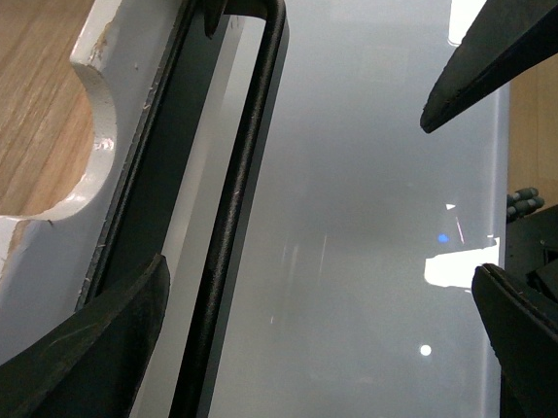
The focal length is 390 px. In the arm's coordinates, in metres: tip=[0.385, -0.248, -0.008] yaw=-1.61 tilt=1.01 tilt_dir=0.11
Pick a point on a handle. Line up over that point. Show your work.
Handle: at (235, 214)
Going straight down, the gripper lands at: (351, 340)
Gap right in the picture: about -0.022 m
Gap up in the picture: about 0.016 m
Picture right, in the arm's axes = (cos(yaw), sin(yaw)) = (cos(-1.61), sin(-1.61)) = (-0.039, -0.999)
Picture up, in the arm's axes = (-sin(yaw), cos(yaw)) = (0.999, -0.039)
Move = gap right * picture right + gap up * picture up = -0.022 * (-0.039, -0.999) + 0.016 * (0.999, -0.039) = (0.017, 0.021) m
Target = tip + move = (0.385, -0.248) + (0.017, 0.021) = (0.402, -0.227) m
Length of the move = sqrt(0.017^2 + 0.021^2) = 0.027 m
Lined up already (within 0.02 m)? 0.027 >= 0.02, so no
